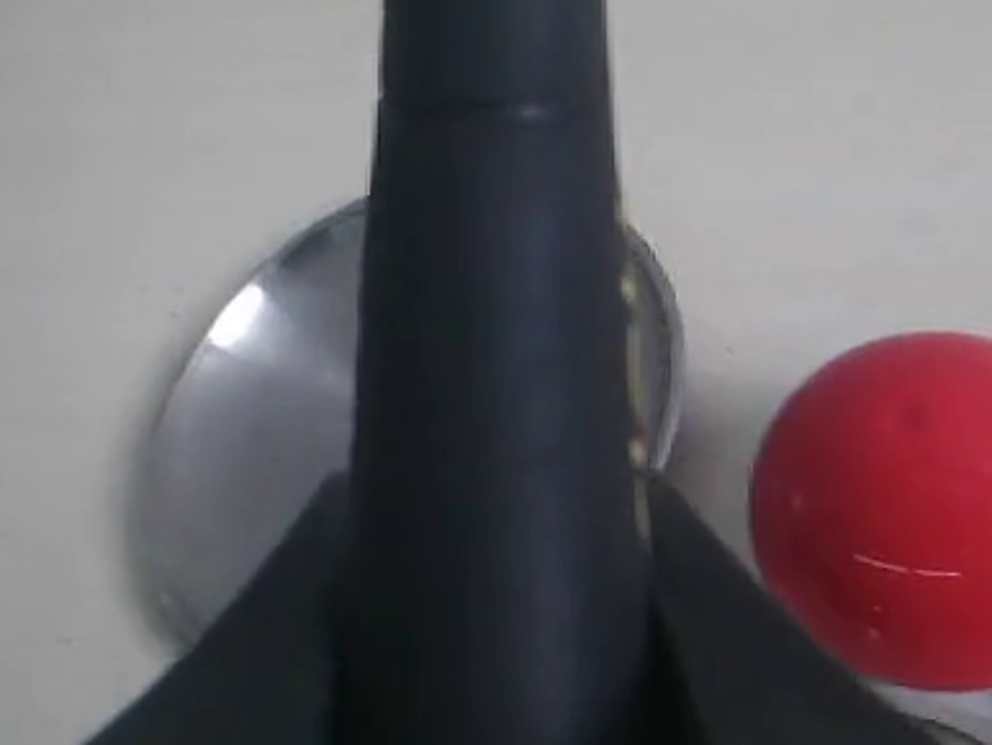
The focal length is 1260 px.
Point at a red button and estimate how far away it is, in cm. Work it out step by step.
Location: (947, 502)
Edges: (952, 332), (952, 692)
Apparent size = 692 - 332 = 360 px
True size ≈ 8.3 cm
Distance from the camera = focal length × true size / apparent size = 1260 × 8.3 / 360 = 29.1 cm
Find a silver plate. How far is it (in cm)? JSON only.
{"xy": [258, 414], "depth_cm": 47.1}
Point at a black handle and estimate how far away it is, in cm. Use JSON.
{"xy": [489, 309], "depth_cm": 8.7}
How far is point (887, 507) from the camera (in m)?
0.288
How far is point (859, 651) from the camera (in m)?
0.299
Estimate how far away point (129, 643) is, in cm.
43.9
